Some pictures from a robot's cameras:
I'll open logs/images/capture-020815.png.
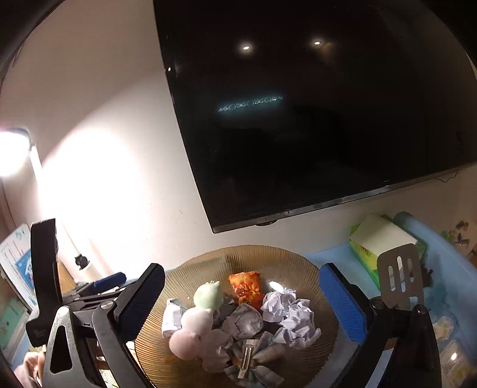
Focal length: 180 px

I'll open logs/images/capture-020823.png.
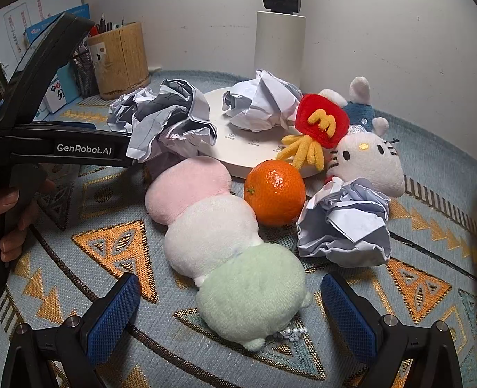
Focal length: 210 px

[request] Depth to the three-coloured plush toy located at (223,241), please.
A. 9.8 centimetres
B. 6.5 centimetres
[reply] A
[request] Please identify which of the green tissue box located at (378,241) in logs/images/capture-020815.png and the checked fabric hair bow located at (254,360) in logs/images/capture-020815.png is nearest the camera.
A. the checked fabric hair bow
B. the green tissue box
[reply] A
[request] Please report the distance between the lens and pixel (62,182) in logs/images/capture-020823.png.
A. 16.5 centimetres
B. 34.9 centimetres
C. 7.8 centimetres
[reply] A
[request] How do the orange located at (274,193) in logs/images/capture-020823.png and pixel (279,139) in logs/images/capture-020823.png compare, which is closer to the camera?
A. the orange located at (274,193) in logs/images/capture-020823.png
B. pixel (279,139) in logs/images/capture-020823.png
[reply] A
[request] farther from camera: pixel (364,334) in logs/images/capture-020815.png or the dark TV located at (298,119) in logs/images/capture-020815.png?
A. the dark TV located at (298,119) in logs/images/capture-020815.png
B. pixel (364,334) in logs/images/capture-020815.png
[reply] A
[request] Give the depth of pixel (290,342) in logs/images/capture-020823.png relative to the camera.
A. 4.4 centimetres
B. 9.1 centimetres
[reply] B
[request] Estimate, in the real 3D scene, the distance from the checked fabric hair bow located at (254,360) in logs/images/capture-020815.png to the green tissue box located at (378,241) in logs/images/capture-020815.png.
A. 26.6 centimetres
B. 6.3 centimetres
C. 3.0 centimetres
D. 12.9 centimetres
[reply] A
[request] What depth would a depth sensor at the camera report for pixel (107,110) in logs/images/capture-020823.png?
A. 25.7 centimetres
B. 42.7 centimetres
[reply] A
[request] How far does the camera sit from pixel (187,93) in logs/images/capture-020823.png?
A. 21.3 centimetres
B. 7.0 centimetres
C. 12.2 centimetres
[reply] C
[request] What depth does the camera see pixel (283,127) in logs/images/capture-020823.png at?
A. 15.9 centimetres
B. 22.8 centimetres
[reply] A
